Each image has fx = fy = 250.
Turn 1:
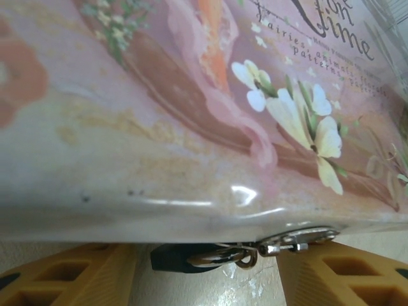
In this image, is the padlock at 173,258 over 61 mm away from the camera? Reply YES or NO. YES
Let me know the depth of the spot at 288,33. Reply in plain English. The camera is separated from the spot at 288,33 by 74 mm.
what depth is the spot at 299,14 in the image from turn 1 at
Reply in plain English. The spot at 299,14 in the image from turn 1 appears at a camera distance of 84 mm.
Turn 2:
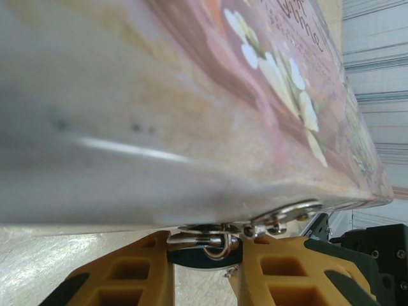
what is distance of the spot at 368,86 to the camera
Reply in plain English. The camera is separated from the spot at 368,86 by 561 mm.
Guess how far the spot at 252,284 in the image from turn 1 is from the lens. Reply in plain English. The z-distance from the camera to the spot at 252,284 in the image from turn 1 is 138 mm.
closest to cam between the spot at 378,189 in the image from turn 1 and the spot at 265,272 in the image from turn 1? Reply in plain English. Looking at the spot at 378,189 in the image from turn 1 and the spot at 265,272 in the image from turn 1, what sits nearer the lens is the spot at 378,189 in the image from turn 1.
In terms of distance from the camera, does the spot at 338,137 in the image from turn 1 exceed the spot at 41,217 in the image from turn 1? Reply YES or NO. YES
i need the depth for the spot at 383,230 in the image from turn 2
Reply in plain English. The spot at 383,230 in the image from turn 2 appears at a camera distance of 138 mm.
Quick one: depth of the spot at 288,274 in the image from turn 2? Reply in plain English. From where the picture was taken, the spot at 288,274 in the image from turn 2 is about 65 mm away.
